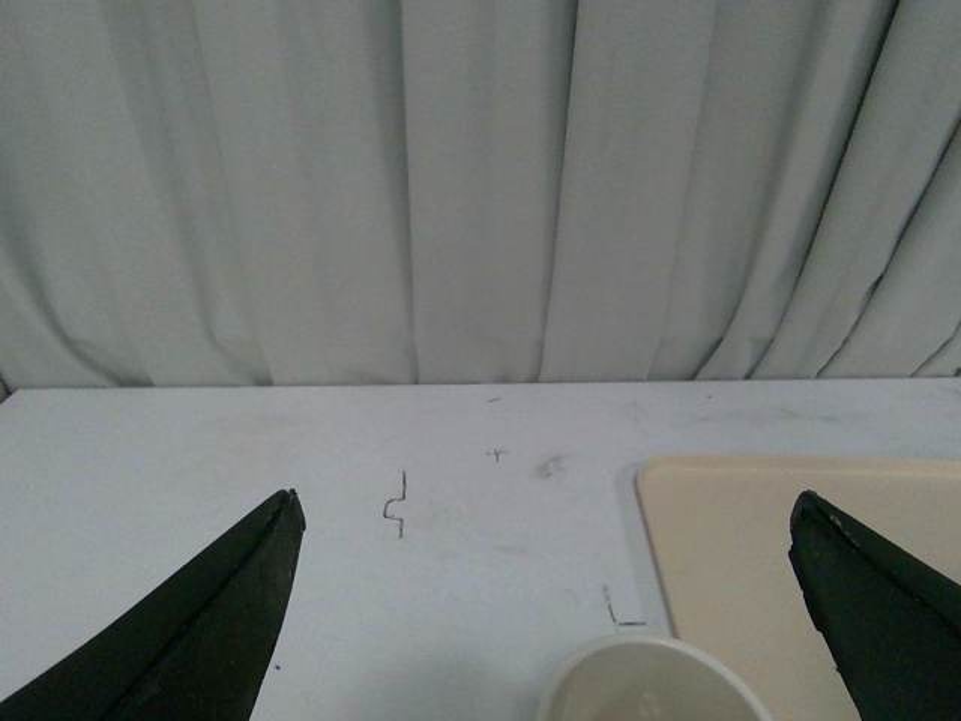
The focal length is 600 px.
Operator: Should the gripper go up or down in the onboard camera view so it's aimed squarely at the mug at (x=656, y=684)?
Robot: Nudge it down.
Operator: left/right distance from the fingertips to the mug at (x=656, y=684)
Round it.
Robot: About 7 cm to the right, I think.
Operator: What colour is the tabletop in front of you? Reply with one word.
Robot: White
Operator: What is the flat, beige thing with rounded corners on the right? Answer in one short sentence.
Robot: It looks like a tray or a board.
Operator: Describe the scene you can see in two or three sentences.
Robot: I'm looking across a white table with a few dark pen marks and smudges on it. A pale round container, perhaps a cup or bowl, is partly in view at the bottom, and a flat beige item lies on the right. Behind the table hangs pale grey fabric in long folds, and two dark gripper fingers reach in from the lower corners.
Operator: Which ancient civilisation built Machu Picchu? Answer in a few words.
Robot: The Inca
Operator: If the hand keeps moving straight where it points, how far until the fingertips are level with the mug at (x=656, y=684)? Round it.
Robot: Around 9 cm to go.
